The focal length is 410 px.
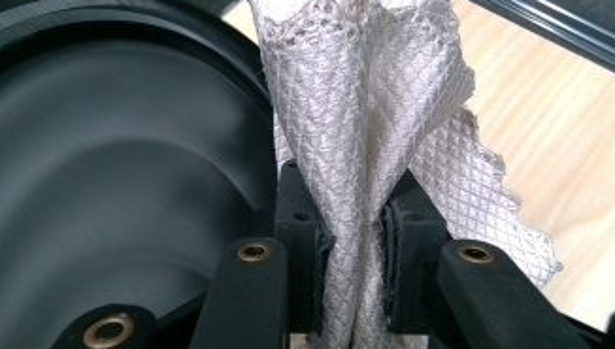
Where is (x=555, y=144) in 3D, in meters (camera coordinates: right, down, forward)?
(0.183, -0.022, 0.300)

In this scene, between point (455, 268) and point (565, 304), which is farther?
point (565, 304)

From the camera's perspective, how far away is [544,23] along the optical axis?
3.379 ft

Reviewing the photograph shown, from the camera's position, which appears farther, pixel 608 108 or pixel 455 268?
pixel 608 108

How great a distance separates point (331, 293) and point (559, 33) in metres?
1.187

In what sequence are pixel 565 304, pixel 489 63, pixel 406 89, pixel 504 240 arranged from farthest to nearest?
1. pixel 489 63
2. pixel 565 304
3. pixel 504 240
4. pixel 406 89

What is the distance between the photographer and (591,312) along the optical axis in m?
0.257

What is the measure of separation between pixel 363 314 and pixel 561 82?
12.36 inches

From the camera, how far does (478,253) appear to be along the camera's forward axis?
72 mm

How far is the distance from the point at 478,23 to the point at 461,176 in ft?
0.908

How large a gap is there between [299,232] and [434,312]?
0.030 meters

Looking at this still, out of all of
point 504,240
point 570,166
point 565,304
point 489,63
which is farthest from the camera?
point 489,63

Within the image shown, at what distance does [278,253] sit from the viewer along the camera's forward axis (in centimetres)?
7.1

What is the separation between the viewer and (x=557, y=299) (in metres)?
0.263

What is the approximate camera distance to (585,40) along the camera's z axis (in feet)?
3.285

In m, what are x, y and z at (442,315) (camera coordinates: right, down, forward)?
(0.025, 0.026, 0.075)

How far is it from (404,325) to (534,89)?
30.0cm

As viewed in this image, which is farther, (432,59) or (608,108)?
(608,108)

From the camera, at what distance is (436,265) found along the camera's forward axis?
7.8 cm

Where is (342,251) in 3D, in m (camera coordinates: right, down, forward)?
(0.007, 0.015, 0.082)

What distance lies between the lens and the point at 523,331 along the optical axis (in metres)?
0.055

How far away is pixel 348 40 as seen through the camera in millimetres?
75

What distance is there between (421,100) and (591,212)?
0.852ft
